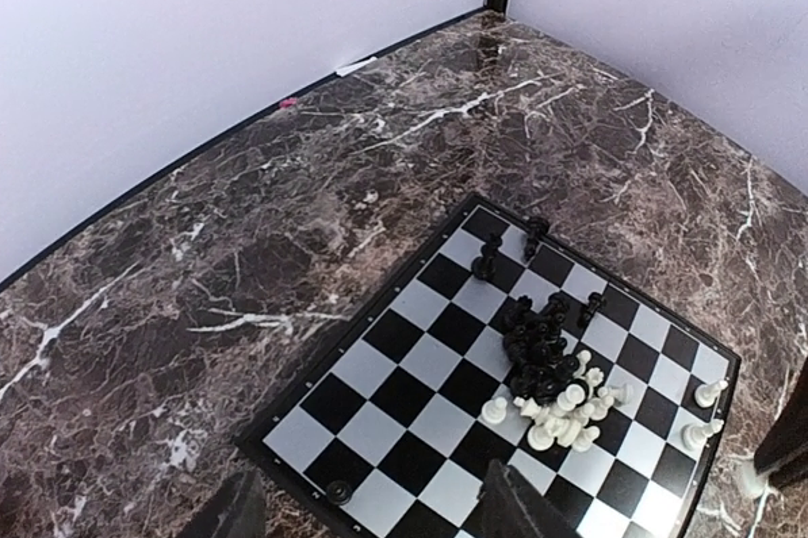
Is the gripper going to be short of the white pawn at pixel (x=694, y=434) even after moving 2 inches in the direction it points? yep
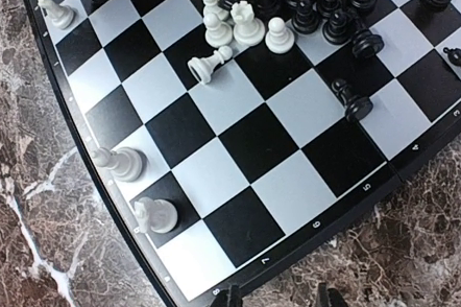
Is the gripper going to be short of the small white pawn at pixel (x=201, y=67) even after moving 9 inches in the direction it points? nope
